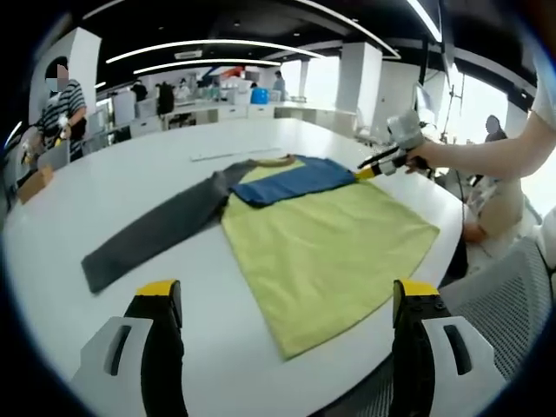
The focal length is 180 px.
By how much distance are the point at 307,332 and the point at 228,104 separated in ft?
8.58

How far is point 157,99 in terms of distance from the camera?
1532 millimetres

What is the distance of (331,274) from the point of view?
0.22 m

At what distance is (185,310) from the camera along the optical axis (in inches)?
6.22

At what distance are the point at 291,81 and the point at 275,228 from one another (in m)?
6.52

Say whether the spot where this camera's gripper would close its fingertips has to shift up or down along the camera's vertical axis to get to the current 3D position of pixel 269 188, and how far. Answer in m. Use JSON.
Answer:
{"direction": "up", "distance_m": 0.082}

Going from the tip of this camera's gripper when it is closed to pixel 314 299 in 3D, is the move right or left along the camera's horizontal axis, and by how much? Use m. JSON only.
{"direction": "right", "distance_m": 0.035}

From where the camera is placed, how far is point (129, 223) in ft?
0.78

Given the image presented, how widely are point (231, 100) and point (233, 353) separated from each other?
269.9 centimetres

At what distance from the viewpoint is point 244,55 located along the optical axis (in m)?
4.60

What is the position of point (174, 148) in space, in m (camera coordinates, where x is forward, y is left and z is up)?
(0.565, 0.411, 0.212)

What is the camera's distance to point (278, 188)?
1.138ft

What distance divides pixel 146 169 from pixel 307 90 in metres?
6.00

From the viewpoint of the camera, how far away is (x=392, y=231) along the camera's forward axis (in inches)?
11.24

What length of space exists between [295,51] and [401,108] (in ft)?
11.65

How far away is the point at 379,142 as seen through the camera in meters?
3.10

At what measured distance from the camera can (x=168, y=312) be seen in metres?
0.07

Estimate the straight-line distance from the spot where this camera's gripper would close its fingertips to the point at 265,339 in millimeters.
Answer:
85

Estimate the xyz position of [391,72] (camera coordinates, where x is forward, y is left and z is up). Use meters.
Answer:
(3.046, -2.564, 3.241)

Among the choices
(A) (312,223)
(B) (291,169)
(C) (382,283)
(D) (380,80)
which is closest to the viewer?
(C) (382,283)

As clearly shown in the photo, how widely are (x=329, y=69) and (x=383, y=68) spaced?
5.277 feet

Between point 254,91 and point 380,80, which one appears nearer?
point 254,91

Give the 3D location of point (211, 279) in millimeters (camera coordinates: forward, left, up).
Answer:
(199, 91, -90)

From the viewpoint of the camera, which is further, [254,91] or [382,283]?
[254,91]

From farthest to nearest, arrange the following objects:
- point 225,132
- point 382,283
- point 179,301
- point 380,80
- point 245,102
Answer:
1. point 380,80
2. point 245,102
3. point 225,132
4. point 382,283
5. point 179,301

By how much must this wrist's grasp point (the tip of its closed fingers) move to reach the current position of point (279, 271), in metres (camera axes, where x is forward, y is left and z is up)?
(0.094, 0.006, -0.031)
